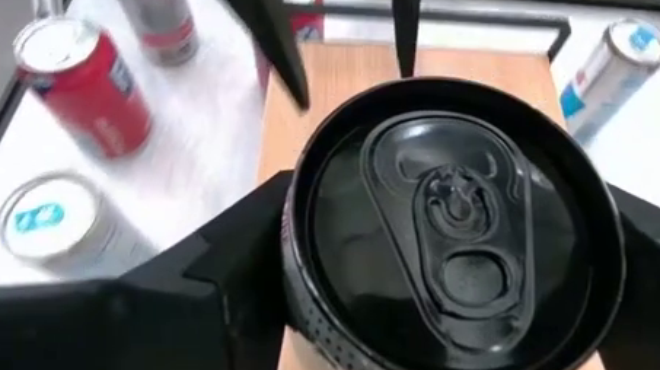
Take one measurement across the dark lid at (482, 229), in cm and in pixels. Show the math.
True span ≈ 5.4 cm
Edge pixels: (308, 229), (617, 229)
Span in pixels = 617 − 308 = 309 px
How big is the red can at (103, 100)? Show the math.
True span ≈ 12.4 cm
Edge pixels: (34, 22), (141, 143)
Span in pixels = √((141 − 34)² + (143 − 22)²) = 162 px
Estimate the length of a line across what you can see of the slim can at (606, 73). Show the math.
True span ≈ 4.8 cm
Edge pixels: (589, 57), (630, 96)
Span in pixels = √((630 − 589)² + (96 − 57)²) = 57 px
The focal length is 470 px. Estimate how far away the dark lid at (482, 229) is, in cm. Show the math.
Distance from the camera = focal length × true span / span in pixels = 470 × 5.4 / 309 = 8.2 cm
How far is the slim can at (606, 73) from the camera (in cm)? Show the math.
Distance from the camera = focal length × true span / span in pixels = 470 × 4.8 / 57 = 39.6 cm
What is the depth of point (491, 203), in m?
0.087
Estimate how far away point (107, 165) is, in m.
0.415
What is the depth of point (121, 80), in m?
0.363
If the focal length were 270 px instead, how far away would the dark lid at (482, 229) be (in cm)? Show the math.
Distance from the camera = focal length × true span / span in pixels = 270 × 5.4 / 309 = 4.7 cm
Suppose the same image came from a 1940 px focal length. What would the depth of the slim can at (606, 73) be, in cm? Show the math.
Distance from the camera = focal length × true span / span in pixels = 1940 × 4.8 / 57 = 163.4 cm
